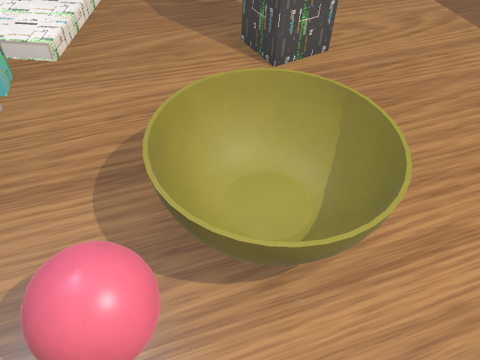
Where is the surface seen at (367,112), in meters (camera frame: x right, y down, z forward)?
(0.090, -0.048, 0.287)

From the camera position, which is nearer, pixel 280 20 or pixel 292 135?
pixel 292 135

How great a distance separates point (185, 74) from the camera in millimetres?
423

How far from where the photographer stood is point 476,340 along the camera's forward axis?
23.6 cm

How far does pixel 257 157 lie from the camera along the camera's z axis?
1.072 feet

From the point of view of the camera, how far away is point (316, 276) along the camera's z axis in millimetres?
262

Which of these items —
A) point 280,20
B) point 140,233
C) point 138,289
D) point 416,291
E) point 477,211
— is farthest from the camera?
point 280,20

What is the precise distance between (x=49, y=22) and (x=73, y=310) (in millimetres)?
385

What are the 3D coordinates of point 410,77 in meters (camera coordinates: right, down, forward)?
(0.182, -0.109, 0.433)

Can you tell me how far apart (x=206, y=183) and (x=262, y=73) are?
94mm

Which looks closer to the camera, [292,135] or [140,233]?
[140,233]

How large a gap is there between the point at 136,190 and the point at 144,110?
10.1 cm

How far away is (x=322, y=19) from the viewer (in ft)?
1.416

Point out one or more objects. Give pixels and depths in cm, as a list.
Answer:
- ball (91, 304): 17.7 cm

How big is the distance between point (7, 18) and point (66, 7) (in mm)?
65

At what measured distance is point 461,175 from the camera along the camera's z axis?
33.1 cm

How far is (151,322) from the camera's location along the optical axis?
198mm

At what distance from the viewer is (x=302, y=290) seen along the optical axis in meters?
0.254
